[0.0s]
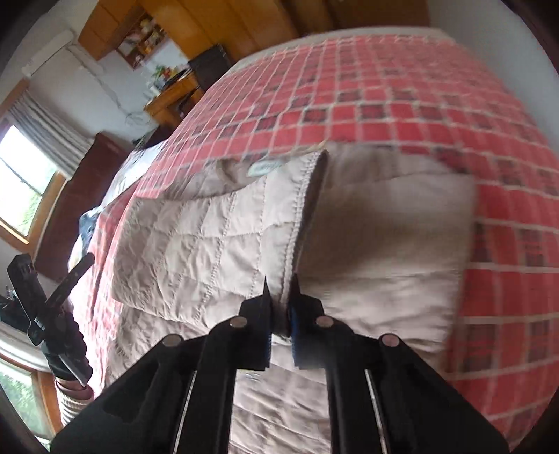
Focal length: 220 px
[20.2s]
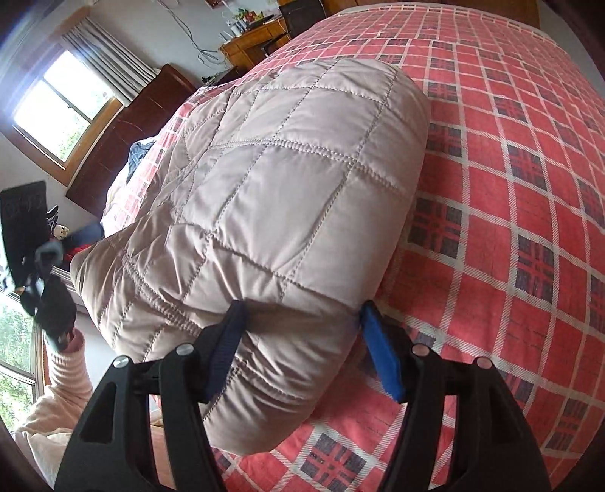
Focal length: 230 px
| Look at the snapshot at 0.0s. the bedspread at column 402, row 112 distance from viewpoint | 0.25 m |
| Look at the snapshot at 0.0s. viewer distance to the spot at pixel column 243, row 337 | 0.07 m |
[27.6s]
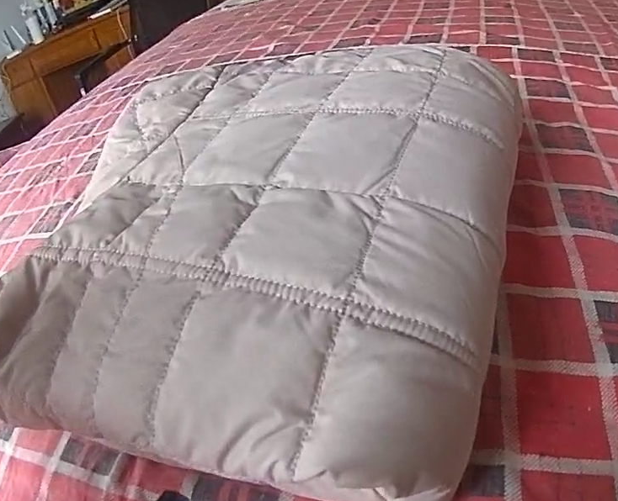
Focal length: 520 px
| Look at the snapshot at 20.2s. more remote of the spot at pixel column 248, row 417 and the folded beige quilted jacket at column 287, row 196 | The folded beige quilted jacket at column 287, row 196 |
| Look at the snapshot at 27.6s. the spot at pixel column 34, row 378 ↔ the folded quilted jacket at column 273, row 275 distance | 0.10 m |
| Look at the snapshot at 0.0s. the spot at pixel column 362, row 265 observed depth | 0.16 m |
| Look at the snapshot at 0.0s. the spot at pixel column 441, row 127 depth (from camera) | 0.22 m |
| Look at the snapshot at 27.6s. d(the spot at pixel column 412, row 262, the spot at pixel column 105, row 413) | 0.12 m |
